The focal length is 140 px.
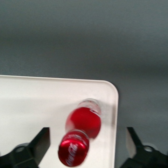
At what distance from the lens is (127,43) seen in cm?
29.8

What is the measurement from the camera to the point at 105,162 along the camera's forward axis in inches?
11.82

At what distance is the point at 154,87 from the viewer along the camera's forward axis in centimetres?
29.3

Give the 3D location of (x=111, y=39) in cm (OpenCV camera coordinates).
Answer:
(6.2, -10.1, 30.2)

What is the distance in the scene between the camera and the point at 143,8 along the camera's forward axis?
0.296 meters

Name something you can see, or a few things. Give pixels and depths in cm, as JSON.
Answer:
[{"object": "red bottle", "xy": [83, 122], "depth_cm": 17.8}]

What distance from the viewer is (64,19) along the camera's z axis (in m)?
0.311

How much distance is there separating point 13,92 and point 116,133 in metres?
0.253

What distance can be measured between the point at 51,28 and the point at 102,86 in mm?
177

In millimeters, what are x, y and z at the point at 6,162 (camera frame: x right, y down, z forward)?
(-54, 55, 98)

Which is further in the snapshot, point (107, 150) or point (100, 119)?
point (107, 150)

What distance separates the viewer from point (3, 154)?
32.0 cm

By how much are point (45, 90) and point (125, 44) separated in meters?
0.211

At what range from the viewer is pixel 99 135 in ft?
0.990

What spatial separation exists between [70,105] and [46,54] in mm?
127

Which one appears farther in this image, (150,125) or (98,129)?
(150,125)

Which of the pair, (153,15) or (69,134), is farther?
(153,15)

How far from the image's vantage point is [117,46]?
0.300 metres
